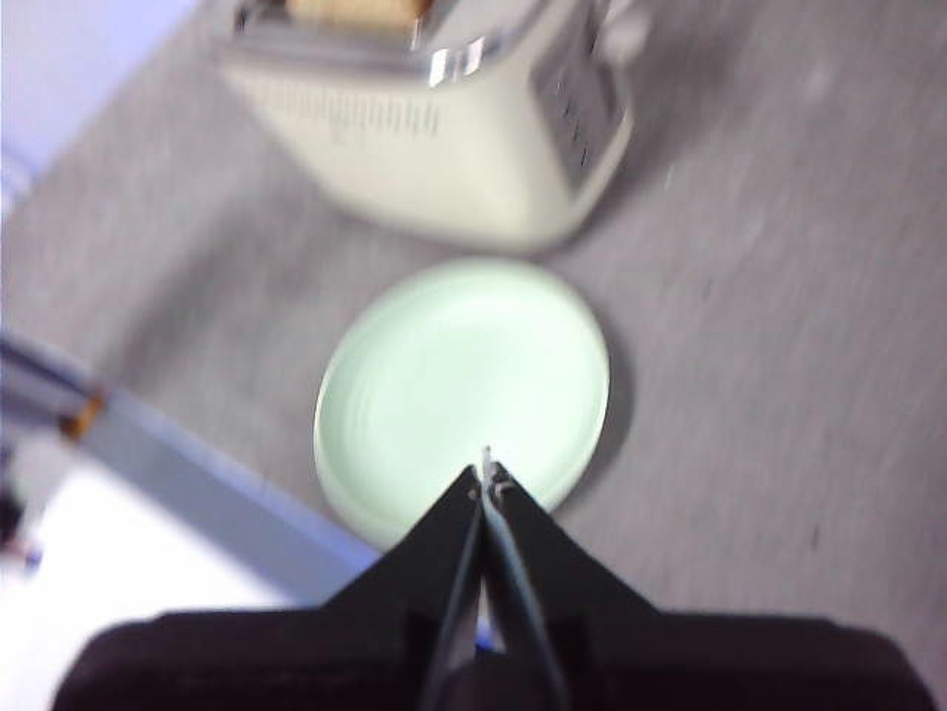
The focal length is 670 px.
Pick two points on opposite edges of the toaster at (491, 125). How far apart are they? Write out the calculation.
Physical size ≈ 25.9 cm
Opposite edges: (265, 125), (631, 125)
Apparent size = 631 - 265 = 366 px
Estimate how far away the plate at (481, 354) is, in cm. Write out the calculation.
Physical size ≈ 20.0 cm
Opposite edges: (314, 429), (607, 360)
Apparent size = √((607 - 314)² + (429 - 360)²) = 301 px
Depth = focal length × physical size / apparent size = 670 × 20.0 / 301 = 44.5 cm
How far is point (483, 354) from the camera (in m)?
0.453
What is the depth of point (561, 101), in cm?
38.2
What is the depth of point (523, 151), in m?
0.383
